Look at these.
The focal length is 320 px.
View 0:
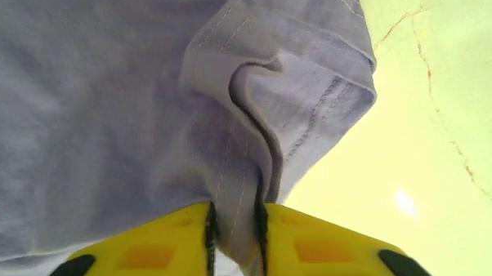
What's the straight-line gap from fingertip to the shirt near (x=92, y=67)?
Approximately 8.0 centimeters
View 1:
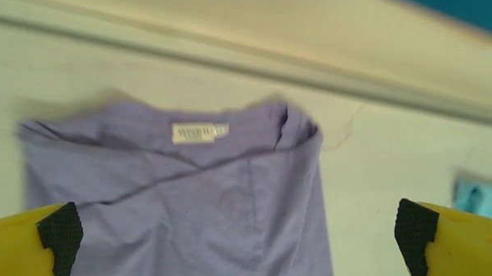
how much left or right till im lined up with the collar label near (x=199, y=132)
3.2 centimeters left
